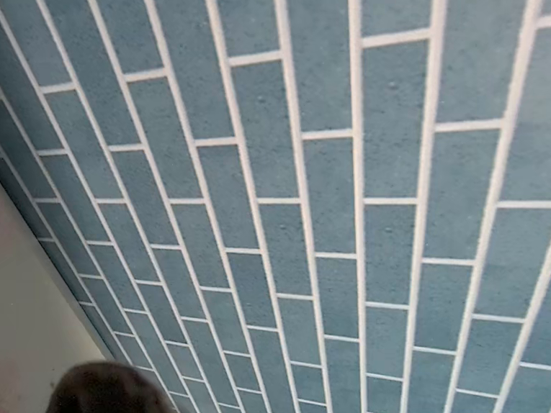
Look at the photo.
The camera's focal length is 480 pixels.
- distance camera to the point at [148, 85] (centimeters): 37.0
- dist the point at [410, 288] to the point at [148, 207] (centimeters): 24.5
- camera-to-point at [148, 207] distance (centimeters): 46.4
